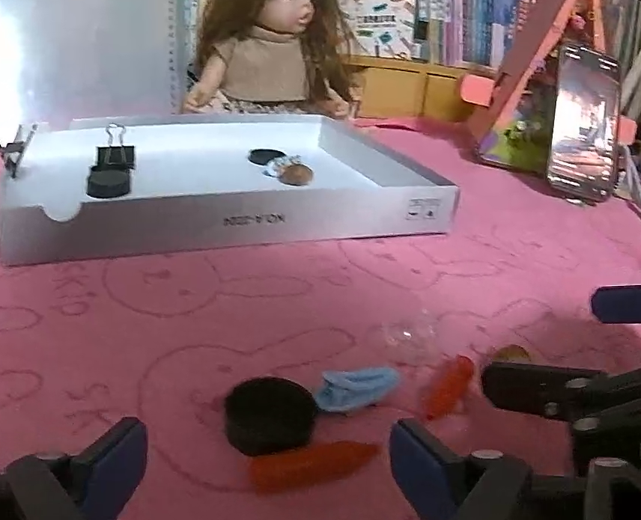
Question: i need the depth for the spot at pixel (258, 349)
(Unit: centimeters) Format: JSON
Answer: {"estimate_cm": 24.1}

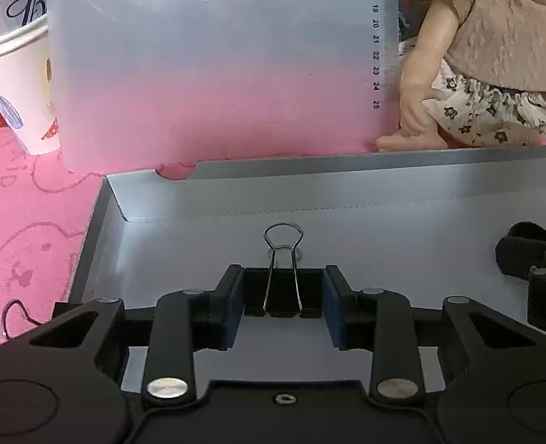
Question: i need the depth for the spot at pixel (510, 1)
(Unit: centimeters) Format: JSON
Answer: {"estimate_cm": 18.9}

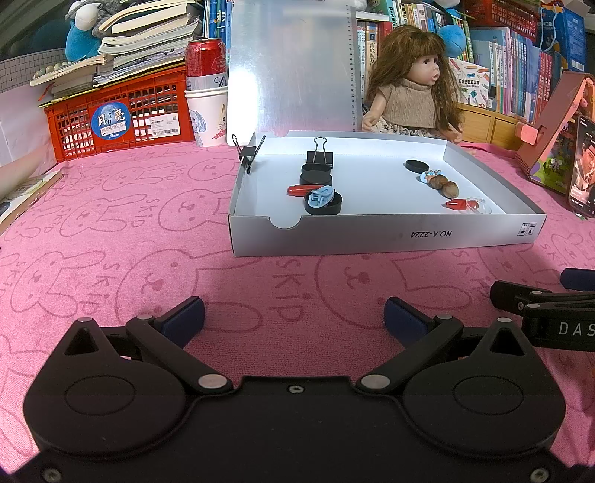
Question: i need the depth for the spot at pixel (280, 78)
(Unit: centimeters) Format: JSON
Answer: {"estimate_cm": 40.6}

